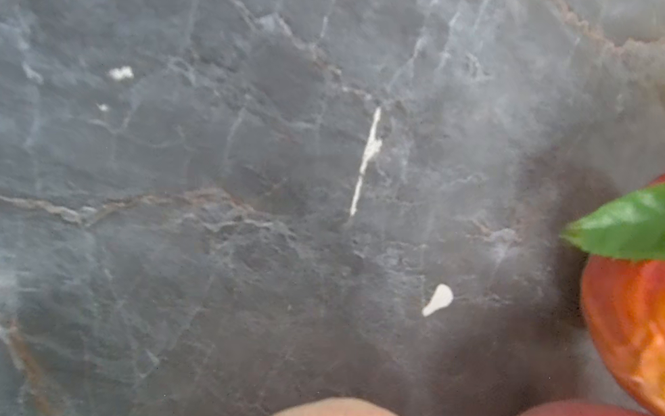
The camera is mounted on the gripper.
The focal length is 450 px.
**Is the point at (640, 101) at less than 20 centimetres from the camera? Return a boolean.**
True

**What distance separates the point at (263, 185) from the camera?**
Somewhere near 11.1 centimetres.

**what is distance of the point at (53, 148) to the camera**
About 9.4 centimetres from the camera.

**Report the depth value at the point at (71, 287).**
The camera is 9.7 centimetres from the point at (71, 287).

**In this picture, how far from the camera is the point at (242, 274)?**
About 11.1 centimetres.

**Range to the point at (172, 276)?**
The depth is 10.5 centimetres.

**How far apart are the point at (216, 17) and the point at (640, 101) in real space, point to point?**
Straight line: 13.1 centimetres.

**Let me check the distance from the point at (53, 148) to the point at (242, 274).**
~4.8 centimetres

